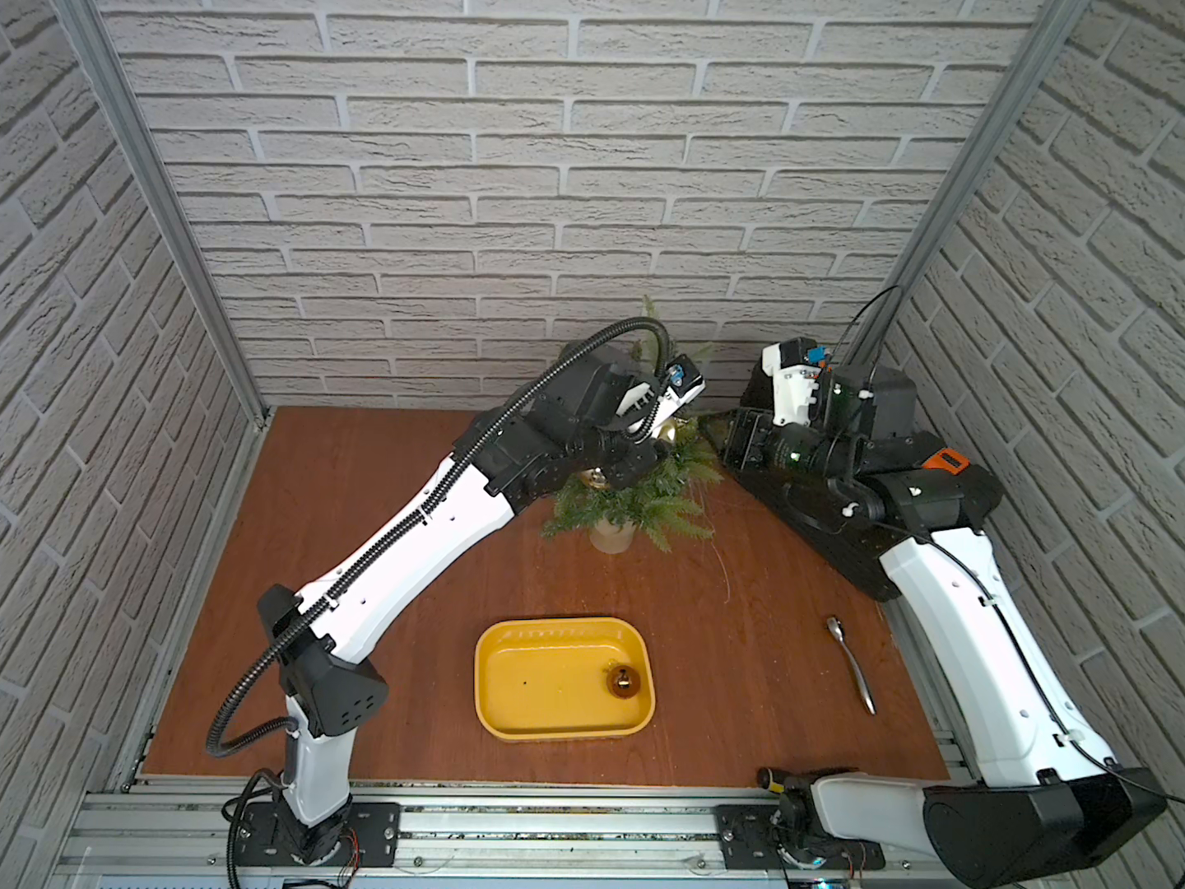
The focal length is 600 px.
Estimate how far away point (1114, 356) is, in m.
0.664
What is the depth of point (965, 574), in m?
0.451
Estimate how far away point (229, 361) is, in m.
1.129
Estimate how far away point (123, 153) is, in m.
0.837
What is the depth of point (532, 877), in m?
0.732
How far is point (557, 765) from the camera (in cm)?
81.6
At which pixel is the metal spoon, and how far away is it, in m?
(836, 626), 0.922 m
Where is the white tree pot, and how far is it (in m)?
(606, 540), 1.003 m
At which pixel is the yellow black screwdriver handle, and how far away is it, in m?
(774, 780), 0.780 m
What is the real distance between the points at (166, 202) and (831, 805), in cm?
118.1
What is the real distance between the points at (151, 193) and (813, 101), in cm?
95.6
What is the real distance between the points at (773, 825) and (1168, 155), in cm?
85.7
